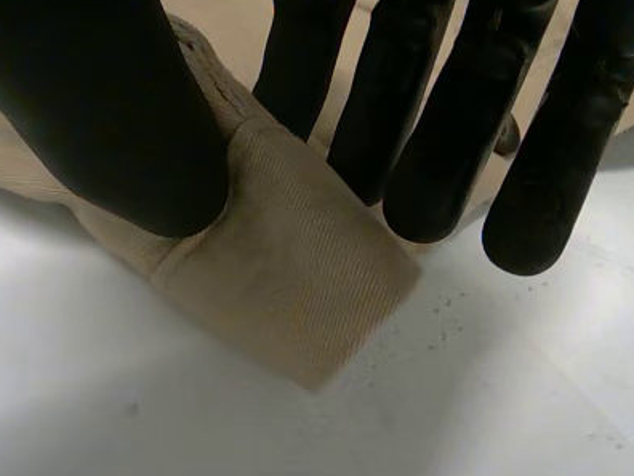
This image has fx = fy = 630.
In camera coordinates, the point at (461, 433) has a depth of 0.137 m.
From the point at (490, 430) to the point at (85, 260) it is 0.096 m.
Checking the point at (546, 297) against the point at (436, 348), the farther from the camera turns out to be the point at (546, 297).
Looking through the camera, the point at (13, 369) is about 0.111 m away.
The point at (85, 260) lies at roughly 0.132 m from the camera.
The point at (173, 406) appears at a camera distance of 0.117 m.
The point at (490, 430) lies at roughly 0.141 m from the camera.
